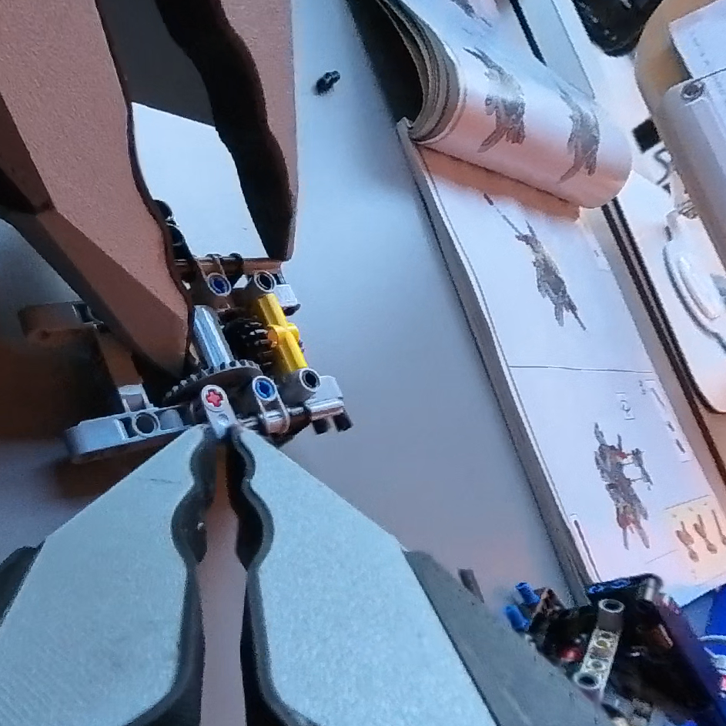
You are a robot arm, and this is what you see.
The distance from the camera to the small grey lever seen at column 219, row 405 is 15.2 cm.
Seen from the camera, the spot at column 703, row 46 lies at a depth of 50.9 cm.
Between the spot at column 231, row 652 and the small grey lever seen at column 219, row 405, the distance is 6.5 cm.
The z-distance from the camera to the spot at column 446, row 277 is 33.0 cm.
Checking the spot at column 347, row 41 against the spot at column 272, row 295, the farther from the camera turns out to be the spot at column 347, row 41.
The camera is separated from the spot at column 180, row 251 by 17.0 cm.
